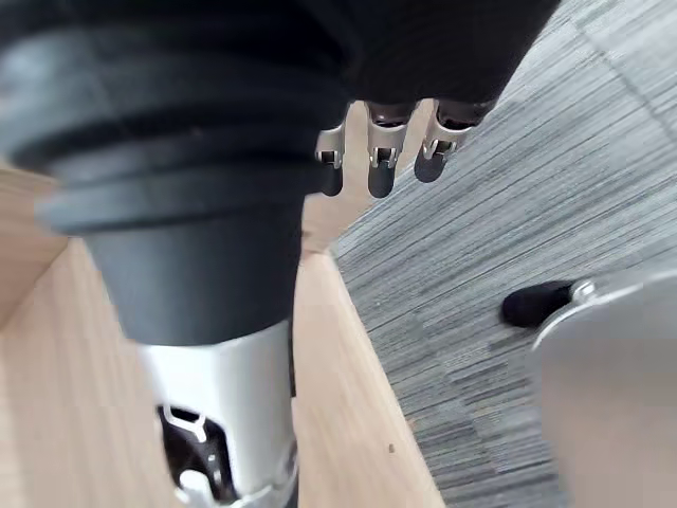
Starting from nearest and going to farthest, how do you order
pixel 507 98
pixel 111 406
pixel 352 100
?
pixel 352 100 → pixel 111 406 → pixel 507 98

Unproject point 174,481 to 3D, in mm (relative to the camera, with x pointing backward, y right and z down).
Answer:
(-66, -33, 46)

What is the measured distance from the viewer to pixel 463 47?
2.52 inches

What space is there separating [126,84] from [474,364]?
2.088 feet

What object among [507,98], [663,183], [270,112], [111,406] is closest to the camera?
[270,112]

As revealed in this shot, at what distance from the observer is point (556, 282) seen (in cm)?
51.7

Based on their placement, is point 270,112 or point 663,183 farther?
point 663,183

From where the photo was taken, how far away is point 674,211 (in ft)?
1.490

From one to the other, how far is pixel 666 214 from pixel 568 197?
0.127m

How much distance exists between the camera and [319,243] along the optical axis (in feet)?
2.212

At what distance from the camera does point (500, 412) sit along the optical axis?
0.544 meters

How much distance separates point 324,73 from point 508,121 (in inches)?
25.83

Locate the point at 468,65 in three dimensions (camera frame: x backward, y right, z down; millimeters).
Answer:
(-70, 30, -44)

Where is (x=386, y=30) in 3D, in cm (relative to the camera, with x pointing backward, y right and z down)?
(-5.8, 1.0, -4.3)

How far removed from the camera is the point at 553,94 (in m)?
0.544

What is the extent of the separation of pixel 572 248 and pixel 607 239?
4.7 centimetres

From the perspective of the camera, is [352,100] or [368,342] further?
[368,342]

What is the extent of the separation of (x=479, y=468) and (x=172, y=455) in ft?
2.143

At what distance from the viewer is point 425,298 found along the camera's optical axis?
627mm

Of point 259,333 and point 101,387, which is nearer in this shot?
point 259,333

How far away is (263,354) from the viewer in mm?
64

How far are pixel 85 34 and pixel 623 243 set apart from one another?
2.136ft

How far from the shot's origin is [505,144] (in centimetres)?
57.6
